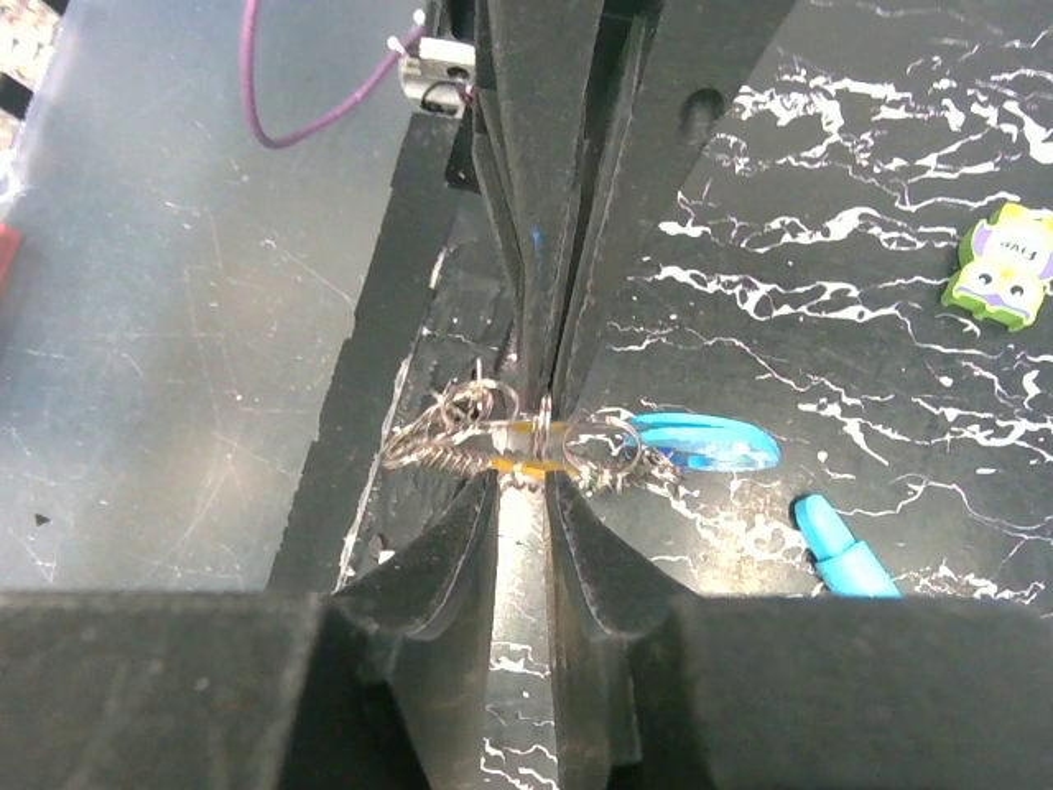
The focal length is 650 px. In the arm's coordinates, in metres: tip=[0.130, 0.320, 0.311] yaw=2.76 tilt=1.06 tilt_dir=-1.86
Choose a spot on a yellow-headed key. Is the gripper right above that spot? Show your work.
Yellow-headed key: pixel (535, 441)
Going straight down, the gripper lands at: (600, 512)
Offset right in the picture ≈ 0.001 m
Offset up in the picture ≈ 0.012 m
Picture right, in the arm's axes = (cos(yaw), sin(yaw)) = (cos(2.76), sin(2.76)) = (-0.928, 0.372)
Picture up, in the arm's axes = (-sin(yaw), cos(yaw)) = (-0.372, -0.928)
Move = offset right × picture right + offset up × picture up = 0.001 × (-0.928, 0.372) + 0.012 × (-0.372, -0.928) = (-0.005, -0.011) m
Target = tip + move = (0.130, 0.320) + (-0.005, -0.011) = (0.125, 0.309) m
Distance to move = √((-0.005)² + (-0.011)²) = 0.012 m
Lined up (within 0.02 m)? 0.012 < 0.02, so yes
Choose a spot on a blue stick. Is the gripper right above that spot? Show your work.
Blue stick: pixel (848, 552)
Going straight down, the gripper lands at: (600, 512)
Offset right in the picture ≈ 0.146 m
Offset up in the picture ≈ -0.025 m
Picture right, in the arm's axes = (cos(yaw), sin(yaw)) = (cos(2.76), sin(2.76)) = (-0.928, 0.372)
Picture up, in the arm's axes = (-sin(yaw), cos(yaw)) = (-0.372, -0.928)
Move = offset right × picture right + offset up × picture up = 0.146 × (-0.928, 0.372) + (-0.025) × (-0.372, -0.928) = (-0.126, 0.078) m
Target = tip + move = (0.130, 0.320) + (-0.126, 0.078) = (0.004, 0.398) m
Distance to move = √((-0.126)² + 0.078²) = 0.148 m
Lined up (within 0.02 m)? 0.148 ≥ 0.02, so no
